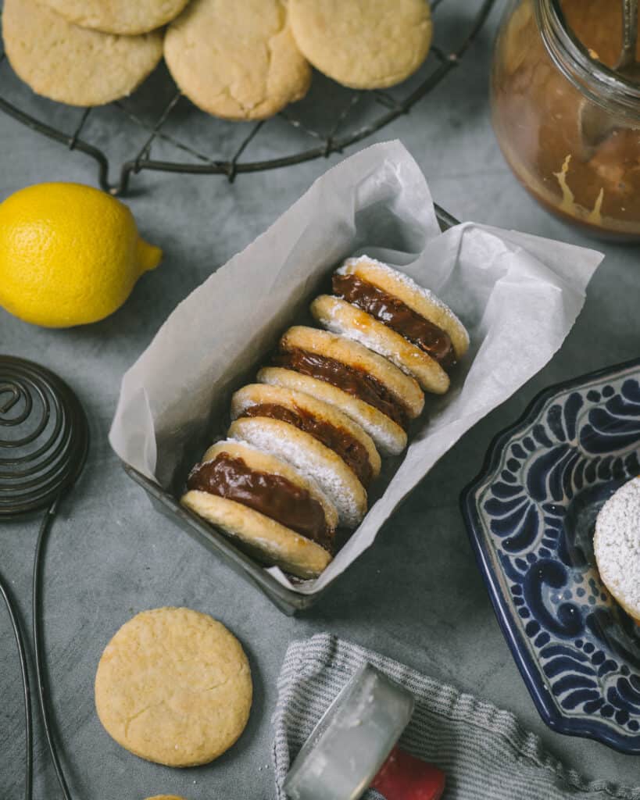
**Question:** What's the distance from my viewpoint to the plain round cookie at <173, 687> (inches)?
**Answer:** ~23.3 inches

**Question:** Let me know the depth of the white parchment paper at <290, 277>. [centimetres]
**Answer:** ~58.9 centimetres

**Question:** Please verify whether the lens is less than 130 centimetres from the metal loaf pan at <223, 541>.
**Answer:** yes

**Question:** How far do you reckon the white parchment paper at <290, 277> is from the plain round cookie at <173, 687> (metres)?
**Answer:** ~0.178 metres

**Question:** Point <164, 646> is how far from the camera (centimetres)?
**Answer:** ~59.4 centimetres

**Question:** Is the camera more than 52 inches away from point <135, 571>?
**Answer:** no

